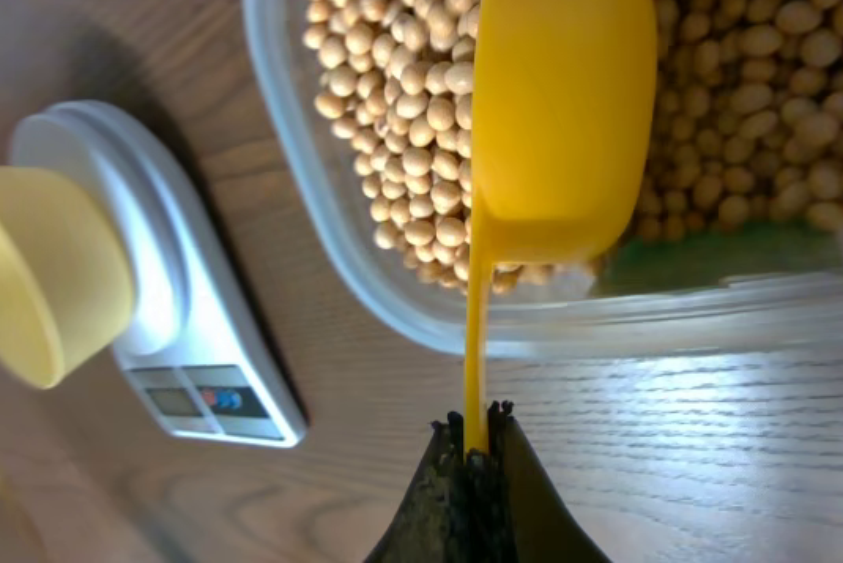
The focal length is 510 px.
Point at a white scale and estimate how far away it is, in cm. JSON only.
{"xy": [194, 360], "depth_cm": 30.2}
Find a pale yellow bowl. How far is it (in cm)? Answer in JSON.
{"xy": [48, 279], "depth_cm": 22.5}
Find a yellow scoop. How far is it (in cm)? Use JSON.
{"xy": [566, 44], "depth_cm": 8.0}
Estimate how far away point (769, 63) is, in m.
0.102
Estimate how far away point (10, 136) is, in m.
0.364
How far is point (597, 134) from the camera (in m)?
0.082
